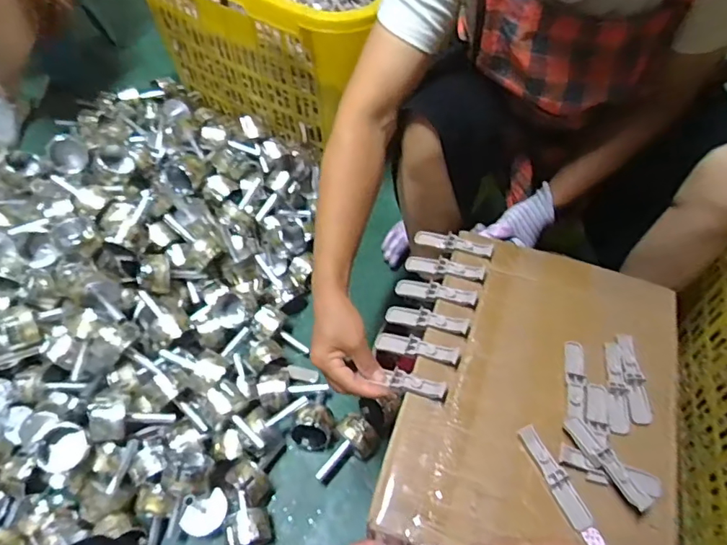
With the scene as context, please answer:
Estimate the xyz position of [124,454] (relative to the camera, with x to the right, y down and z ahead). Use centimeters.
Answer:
(-33.9, 26.0, 74.9)

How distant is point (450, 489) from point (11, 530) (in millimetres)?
599

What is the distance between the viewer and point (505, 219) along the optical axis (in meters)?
0.715

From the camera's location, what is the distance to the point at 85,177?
90.8 centimetres

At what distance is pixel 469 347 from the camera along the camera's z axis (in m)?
0.575

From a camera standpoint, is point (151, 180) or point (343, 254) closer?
point (343, 254)

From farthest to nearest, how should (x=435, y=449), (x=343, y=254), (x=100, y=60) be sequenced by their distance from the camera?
(x=100, y=60) → (x=343, y=254) → (x=435, y=449)

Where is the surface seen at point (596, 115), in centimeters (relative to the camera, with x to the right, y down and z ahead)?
(30.1, -20.2, 64.4)

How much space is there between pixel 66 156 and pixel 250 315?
17.41 inches

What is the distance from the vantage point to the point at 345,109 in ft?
1.916

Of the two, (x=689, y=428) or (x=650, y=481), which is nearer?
(x=650, y=481)

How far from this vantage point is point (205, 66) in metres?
1.085

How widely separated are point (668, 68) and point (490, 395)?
1.535 ft

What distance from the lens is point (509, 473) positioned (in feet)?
1.610

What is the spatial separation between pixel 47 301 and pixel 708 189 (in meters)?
0.996

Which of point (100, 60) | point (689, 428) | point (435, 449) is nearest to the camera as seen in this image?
point (435, 449)

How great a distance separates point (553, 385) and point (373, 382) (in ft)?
0.640

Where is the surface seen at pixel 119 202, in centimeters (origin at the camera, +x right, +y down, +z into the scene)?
(-41.1, -11.9, 88.9)

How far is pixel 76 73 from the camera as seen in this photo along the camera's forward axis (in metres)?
1.291

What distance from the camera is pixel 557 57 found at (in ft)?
1.921

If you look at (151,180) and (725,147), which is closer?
(725,147)

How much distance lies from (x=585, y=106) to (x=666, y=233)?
0.252 metres

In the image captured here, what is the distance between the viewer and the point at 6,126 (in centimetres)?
115.3
